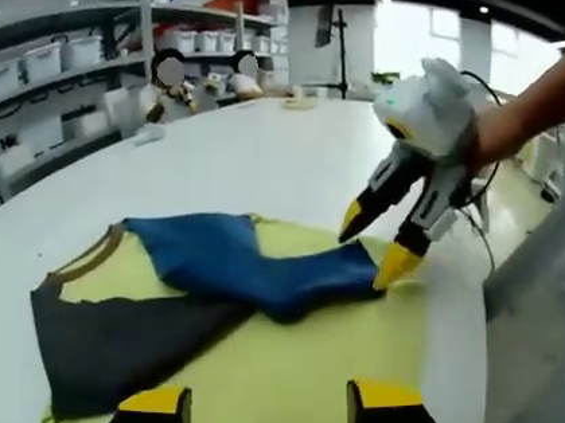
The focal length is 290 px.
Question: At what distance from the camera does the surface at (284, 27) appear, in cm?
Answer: ~418.8 cm

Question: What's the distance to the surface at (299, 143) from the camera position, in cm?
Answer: ~76.2 cm

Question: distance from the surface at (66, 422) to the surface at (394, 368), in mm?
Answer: ~270 mm

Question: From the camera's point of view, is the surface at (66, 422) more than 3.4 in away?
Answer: yes

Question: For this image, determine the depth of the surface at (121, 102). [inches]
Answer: ~74.3 in

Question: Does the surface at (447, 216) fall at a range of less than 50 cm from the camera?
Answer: yes

